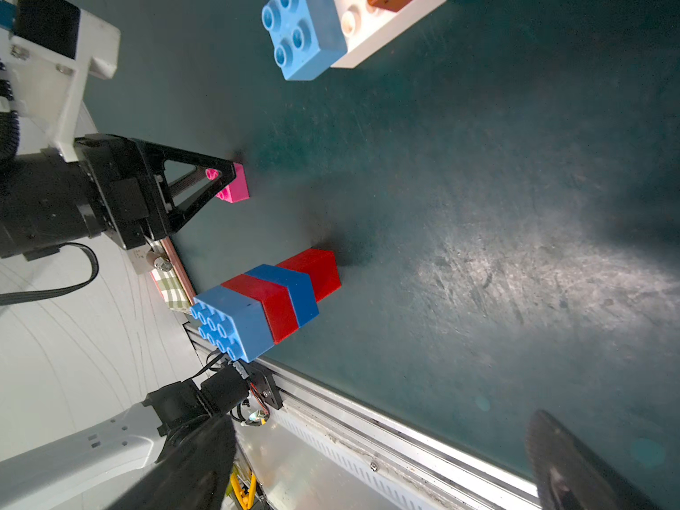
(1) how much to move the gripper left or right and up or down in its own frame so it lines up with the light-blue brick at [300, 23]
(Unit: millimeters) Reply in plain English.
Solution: To line the gripper up with the light-blue brick at [300, 23] in its own frame, it should move 35 millimeters to the left and 119 millimeters up.
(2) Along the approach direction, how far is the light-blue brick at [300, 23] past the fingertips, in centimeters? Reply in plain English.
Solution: The remaining forward travel before the fingers are even with the light-blue brick at [300, 23] is 11.1 centimeters.
